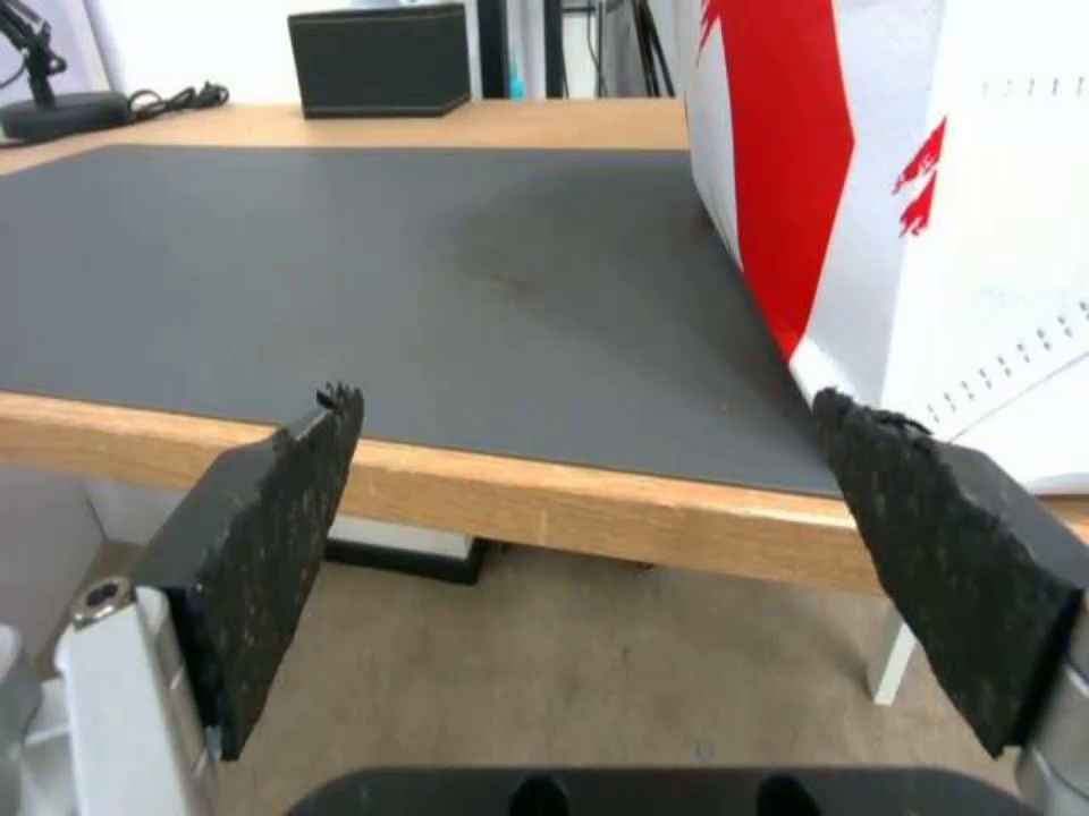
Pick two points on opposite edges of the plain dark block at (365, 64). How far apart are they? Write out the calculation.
Actual span ≈ 22.5 cm
Opposite edges: (296, 69), (468, 57)
Apparent span = √((468 - 296)² + (69 - 57)²) = 172 px
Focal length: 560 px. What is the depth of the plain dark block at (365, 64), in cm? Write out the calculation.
Depth = focal length × actual span / apparent span = 560 × 22.5 / 172 = 73.3 cm
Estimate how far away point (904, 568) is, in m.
0.099
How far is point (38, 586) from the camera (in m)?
1.192
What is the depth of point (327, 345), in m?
0.307
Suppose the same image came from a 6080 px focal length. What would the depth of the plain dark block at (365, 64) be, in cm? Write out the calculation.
Depth = focal length × actual span / apparent span = 6080 × 22.5 / 172 = 795.3 cm
